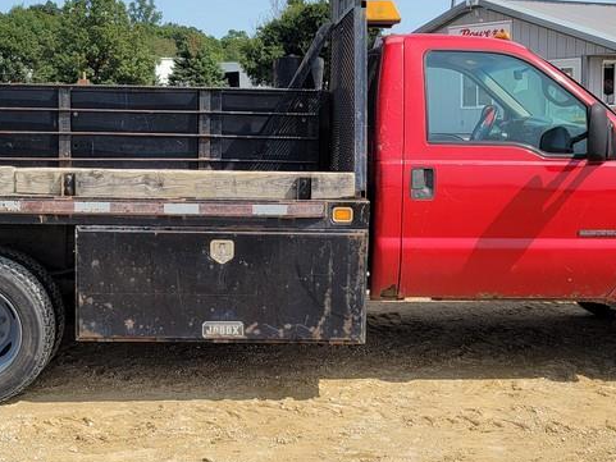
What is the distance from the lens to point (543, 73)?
214 inches

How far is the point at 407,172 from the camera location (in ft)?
17.3

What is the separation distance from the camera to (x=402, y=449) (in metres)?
4.68

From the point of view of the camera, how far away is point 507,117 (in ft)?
17.8

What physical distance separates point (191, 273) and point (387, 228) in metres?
1.21

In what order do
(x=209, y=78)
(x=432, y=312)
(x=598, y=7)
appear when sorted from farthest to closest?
(x=209, y=78) → (x=598, y=7) → (x=432, y=312)

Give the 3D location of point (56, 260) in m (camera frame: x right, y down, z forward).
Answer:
(-1.61, 0.19, 5.53)

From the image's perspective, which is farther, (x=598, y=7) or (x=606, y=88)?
(x=598, y=7)

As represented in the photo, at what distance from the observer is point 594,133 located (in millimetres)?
5242

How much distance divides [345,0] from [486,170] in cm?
140

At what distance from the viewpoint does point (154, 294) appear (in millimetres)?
5081

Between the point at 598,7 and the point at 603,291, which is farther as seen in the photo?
the point at 598,7

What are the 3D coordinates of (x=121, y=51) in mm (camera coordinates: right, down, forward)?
(-8654, -8292, 40016)

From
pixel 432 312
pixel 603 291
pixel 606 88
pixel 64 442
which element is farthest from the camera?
pixel 606 88

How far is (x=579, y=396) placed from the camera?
5.55 metres

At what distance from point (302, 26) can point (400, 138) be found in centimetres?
3253

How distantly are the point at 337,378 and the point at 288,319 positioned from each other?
88cm

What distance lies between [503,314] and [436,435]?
9.45 ft

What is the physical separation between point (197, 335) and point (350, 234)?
107 centimetres

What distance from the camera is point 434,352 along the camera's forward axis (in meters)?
6.40

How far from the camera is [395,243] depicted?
17.5 ft

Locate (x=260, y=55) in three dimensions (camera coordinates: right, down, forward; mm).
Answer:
(-2109, -7735, 38494)

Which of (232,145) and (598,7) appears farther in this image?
(598,7)
